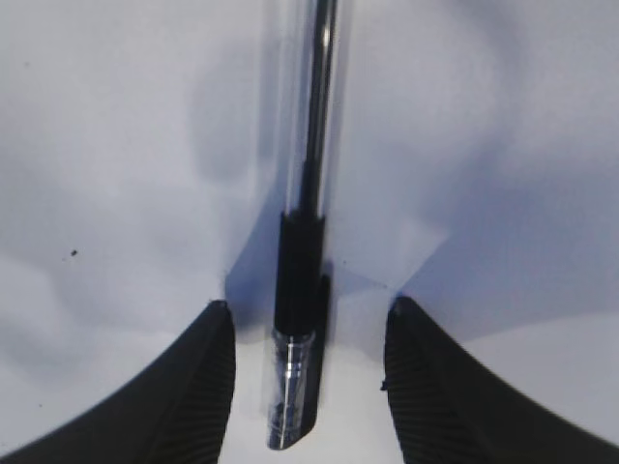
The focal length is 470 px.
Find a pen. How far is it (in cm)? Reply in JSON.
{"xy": [300, 304], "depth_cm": 11.2}
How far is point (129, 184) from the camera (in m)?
0.113
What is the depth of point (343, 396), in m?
0.133
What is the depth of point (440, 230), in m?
0.109
